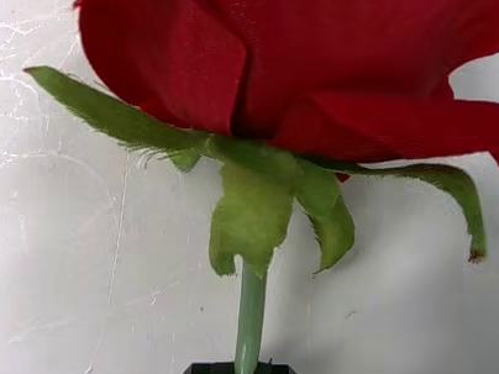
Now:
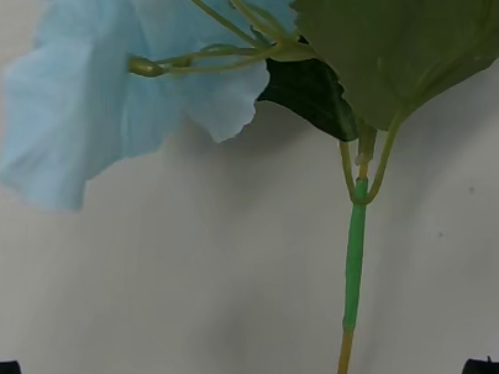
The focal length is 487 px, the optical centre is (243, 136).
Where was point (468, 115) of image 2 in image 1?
out of view
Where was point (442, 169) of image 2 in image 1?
out of view
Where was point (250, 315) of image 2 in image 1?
out of view
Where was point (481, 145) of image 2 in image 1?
out of view
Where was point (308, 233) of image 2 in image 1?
out of view
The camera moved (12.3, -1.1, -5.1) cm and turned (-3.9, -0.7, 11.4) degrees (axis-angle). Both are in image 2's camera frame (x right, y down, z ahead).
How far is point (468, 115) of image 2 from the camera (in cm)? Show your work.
In image 1: out of view, so can't triangulate
Depth ≈ 18.1 cm
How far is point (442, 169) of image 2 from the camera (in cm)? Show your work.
In image 1: out of view, so can't triangulate
Depth ≈ 18.0 cm
